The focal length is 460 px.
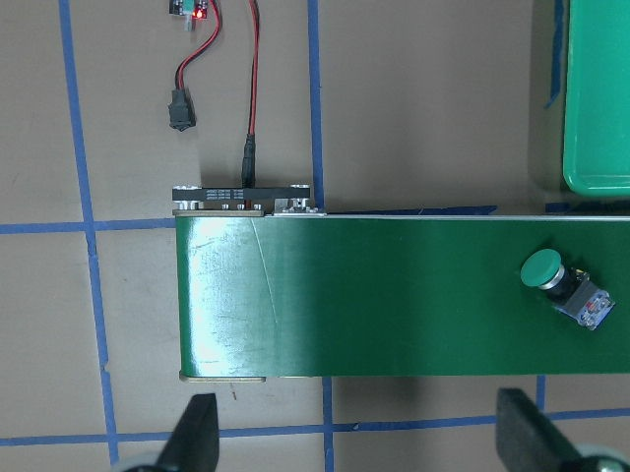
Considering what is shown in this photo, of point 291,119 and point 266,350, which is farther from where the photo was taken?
point 291,119

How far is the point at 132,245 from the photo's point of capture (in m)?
0.478

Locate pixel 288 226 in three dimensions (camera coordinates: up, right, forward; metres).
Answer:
(0.010, -0.026, 0.405)

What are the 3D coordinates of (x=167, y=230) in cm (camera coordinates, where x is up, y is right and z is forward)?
(0.8, -15.7, 47.7)

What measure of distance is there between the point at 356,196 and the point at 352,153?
4.4 centimetres

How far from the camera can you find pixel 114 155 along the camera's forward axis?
0.464 meters

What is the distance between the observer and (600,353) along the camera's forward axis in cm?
43.0

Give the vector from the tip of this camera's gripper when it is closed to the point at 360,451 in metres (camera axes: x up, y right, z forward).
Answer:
(-0.187, 0.037, 0.360)

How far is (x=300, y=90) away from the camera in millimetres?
459

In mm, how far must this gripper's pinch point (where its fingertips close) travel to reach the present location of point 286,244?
256

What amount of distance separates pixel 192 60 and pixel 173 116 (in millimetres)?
60

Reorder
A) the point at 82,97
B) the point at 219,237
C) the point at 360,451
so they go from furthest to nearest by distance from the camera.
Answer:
the point at 360,451
the point at 82,97
the point at 219,237

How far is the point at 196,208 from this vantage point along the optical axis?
408 millimetres

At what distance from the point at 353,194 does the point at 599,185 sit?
0.249m

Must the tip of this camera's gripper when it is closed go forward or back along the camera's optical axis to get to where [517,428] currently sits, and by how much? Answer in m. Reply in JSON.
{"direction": "back", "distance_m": 0.031}

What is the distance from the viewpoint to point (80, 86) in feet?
1.484

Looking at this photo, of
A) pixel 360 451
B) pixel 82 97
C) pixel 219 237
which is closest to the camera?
pixel 219 237

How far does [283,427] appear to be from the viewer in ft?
1.685

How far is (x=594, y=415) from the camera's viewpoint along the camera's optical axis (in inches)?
20.57

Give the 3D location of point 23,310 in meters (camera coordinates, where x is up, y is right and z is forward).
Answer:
(-0.077, -0.314, 0.486)

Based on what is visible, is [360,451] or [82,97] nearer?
[82,97]

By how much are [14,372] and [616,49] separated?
0.718m

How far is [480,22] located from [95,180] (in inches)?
16.53

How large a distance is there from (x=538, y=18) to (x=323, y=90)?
0.745 ft

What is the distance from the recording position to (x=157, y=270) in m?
0.483

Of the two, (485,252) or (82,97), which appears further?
(82,97)

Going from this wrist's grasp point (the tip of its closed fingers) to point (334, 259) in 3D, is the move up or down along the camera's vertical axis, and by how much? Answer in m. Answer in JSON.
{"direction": "up", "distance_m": 0.038}
